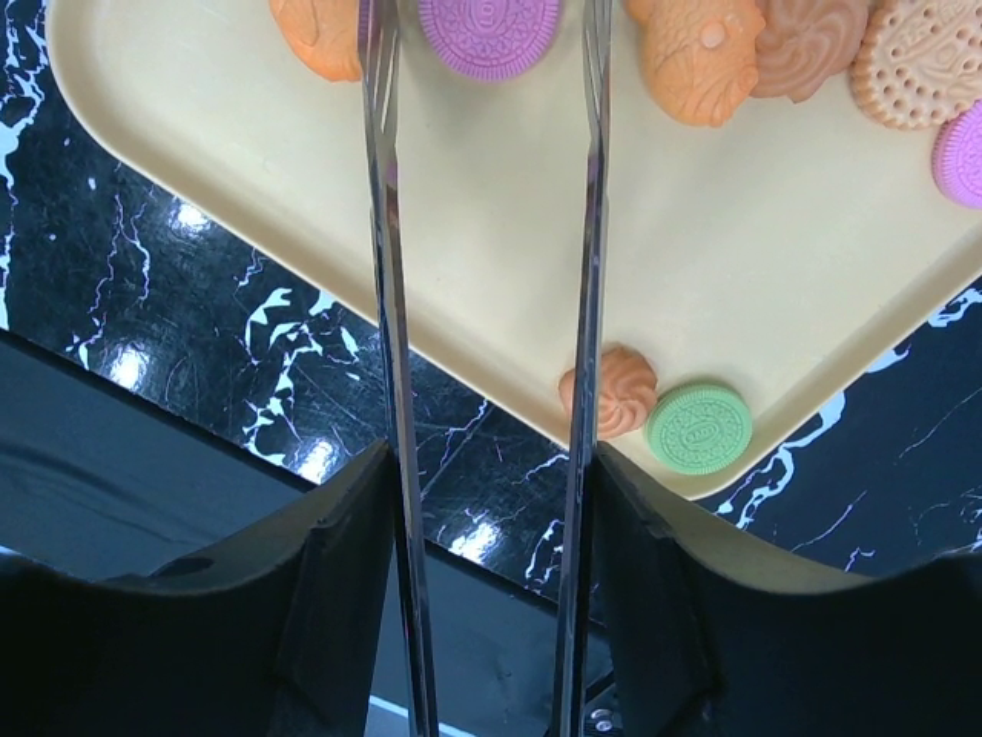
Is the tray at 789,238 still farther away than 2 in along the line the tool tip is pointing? yes
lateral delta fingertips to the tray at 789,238 11.4 cm to the right
